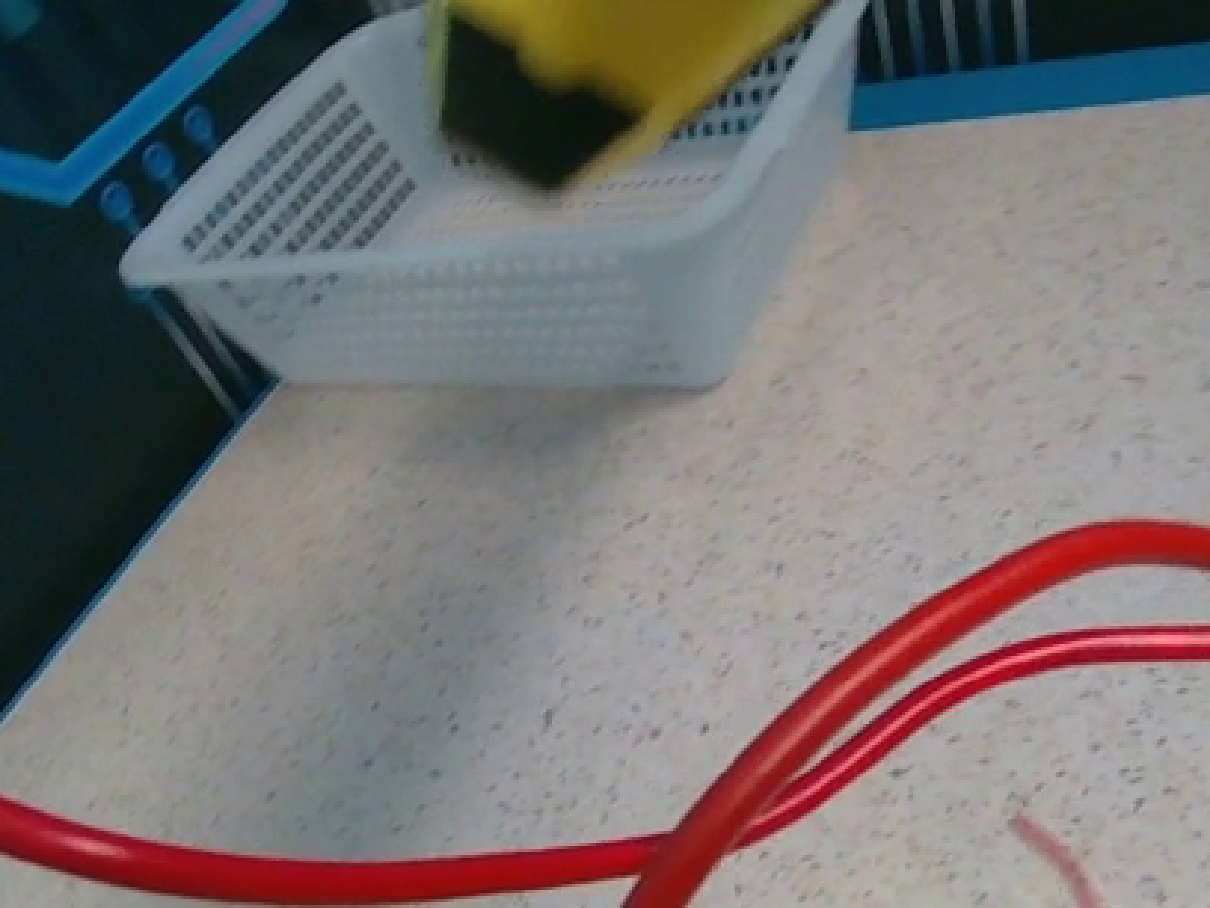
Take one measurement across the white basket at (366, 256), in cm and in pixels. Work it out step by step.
Physical size ≈ 35.9 cm
Edges: (135, 241), (834, 171)
Size in pixels = √((834 - 135)² + (241 - 171)²) = 702 px
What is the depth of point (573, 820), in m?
0.391
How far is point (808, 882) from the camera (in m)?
0.346
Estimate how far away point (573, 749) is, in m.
0.412
